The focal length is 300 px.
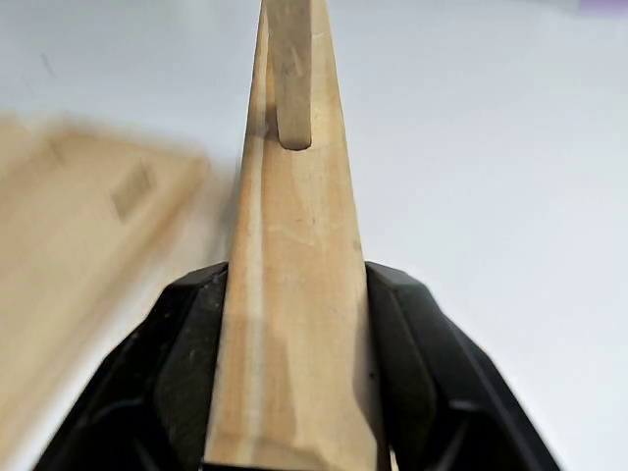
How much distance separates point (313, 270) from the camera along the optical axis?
0.08 meters

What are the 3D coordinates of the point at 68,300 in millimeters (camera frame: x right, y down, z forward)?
(-124, 25, 153)

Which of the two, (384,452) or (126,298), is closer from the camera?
(384,452)

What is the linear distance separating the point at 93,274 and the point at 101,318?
0.03 m

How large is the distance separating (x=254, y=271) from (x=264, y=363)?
0.083ft

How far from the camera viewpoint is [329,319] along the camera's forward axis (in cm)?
7.6

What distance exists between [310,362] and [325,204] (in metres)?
0.05

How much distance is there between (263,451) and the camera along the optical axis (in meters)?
0.06

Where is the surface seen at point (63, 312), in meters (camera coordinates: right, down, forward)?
(-0.124, 0.031, 0.149)

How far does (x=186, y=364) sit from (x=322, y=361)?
3.0 cm

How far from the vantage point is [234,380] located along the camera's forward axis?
0.07 metres

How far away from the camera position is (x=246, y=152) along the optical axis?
0.358ft

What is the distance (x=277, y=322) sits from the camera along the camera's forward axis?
75 millimetres

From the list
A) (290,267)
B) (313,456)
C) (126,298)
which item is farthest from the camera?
(126,298)

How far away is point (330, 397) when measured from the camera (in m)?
0.07

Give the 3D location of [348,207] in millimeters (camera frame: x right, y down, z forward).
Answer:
(13, -14, 98)

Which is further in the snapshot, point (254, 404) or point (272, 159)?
point (272, 159)

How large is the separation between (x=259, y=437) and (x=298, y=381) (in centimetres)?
1.3

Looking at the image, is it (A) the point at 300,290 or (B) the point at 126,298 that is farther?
(B) the point at 126,298

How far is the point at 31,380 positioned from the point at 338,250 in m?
0.15

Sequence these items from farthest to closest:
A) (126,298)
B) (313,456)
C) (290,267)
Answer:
(126,298), (290,267), (313,456)

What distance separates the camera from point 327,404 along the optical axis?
0.07m

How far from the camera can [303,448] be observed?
0.201 ft
